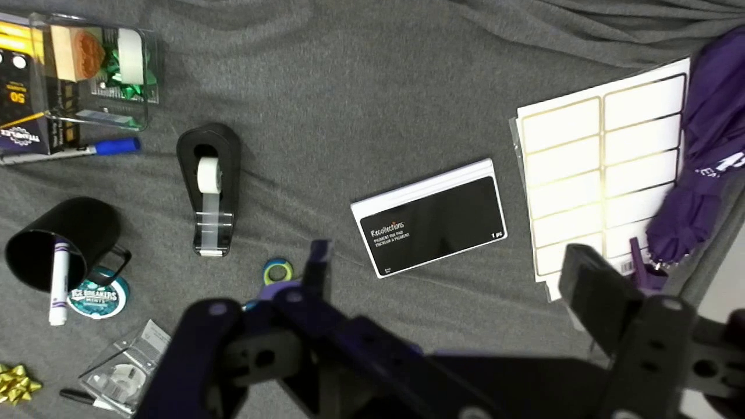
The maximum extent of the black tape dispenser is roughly 6.2 inches.
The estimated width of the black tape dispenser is 2.3 inches.
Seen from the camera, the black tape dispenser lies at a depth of 19.2 inches.
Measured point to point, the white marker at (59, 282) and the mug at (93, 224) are 2.9 inches apart.
